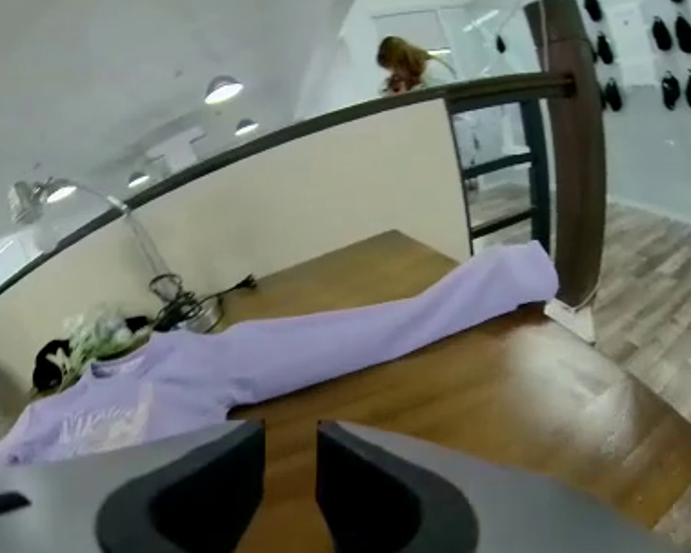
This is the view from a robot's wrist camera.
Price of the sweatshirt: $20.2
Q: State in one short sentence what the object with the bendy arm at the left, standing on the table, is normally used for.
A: It is normally used to light up a work area.
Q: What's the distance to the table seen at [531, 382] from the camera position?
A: Approximately 19.8 centimeters.
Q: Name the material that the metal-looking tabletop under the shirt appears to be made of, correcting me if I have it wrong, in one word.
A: Wood
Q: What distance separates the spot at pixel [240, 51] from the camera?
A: Approximately 317.5 centimeters.
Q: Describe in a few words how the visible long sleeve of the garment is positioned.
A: Stretched out across the table
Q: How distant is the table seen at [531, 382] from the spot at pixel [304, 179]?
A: Approximately 50.5 centimeters.
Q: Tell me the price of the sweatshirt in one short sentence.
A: The sweatshirt costs $20.2.
